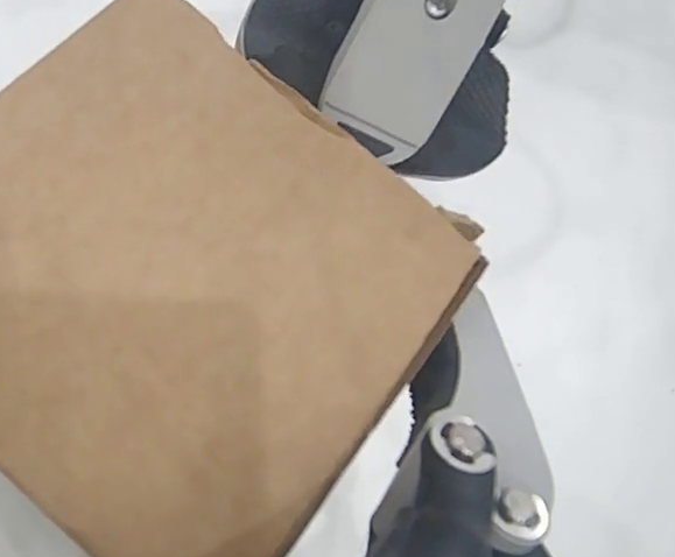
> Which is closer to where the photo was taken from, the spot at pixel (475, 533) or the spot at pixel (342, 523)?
The spot at pixel (475, 533)
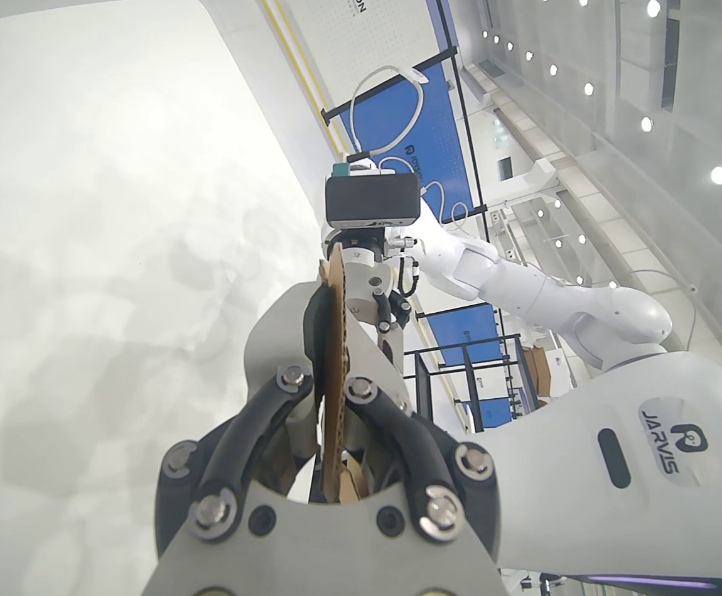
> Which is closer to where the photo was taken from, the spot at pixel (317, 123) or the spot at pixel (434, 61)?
The spot at pixel (434, 61)
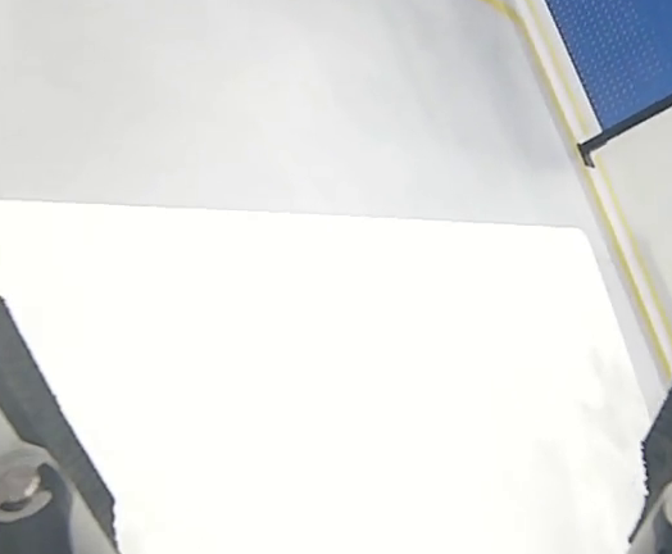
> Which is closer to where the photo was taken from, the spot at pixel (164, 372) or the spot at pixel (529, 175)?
The spot at pixel (164, 372)
